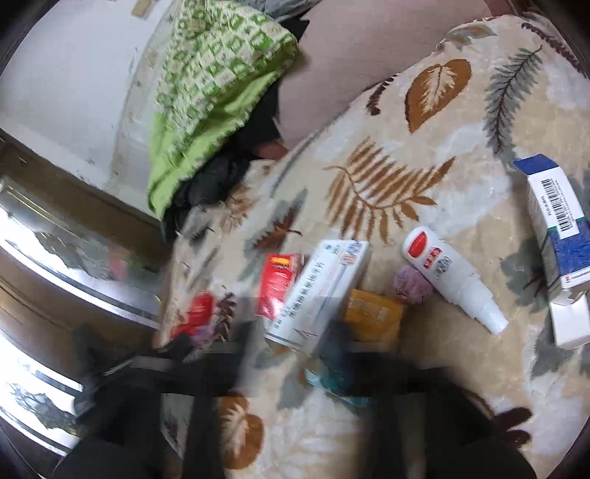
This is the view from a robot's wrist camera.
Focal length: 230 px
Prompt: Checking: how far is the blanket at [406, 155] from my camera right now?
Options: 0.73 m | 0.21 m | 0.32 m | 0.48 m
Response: 0.21 m

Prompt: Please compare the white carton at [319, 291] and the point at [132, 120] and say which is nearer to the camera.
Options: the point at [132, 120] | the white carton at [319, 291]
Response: the white carton at [319, 291]

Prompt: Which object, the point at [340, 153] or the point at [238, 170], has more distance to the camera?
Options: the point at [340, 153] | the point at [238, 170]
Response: the point at [238, 170]

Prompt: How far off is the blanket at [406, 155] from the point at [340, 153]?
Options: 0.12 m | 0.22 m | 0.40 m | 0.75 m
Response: 0.12 m

